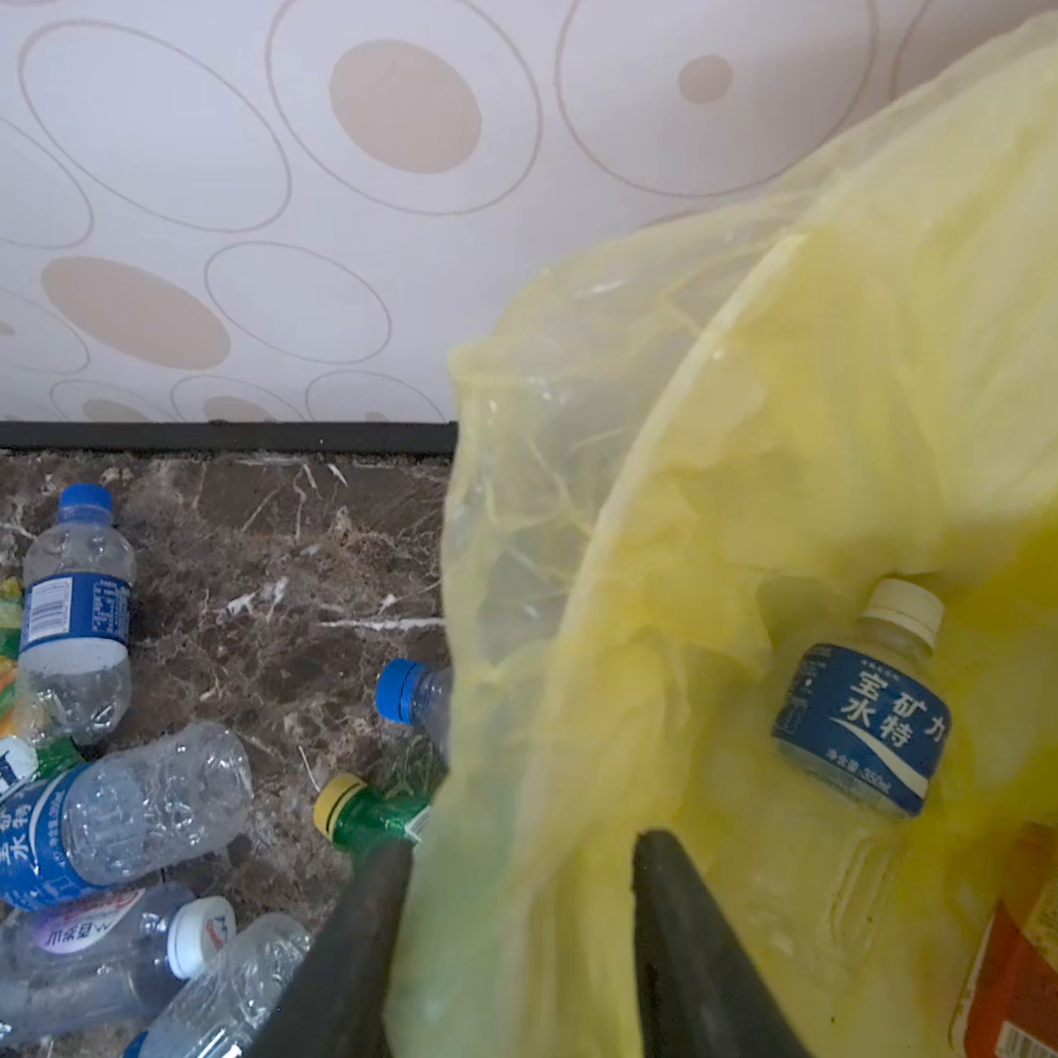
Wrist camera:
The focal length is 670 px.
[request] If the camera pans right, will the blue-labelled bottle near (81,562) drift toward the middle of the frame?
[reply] no
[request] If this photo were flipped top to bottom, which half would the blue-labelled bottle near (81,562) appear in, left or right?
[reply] left
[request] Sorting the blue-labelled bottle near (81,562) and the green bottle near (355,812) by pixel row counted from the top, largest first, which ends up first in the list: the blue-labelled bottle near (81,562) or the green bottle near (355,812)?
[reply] the green bottle
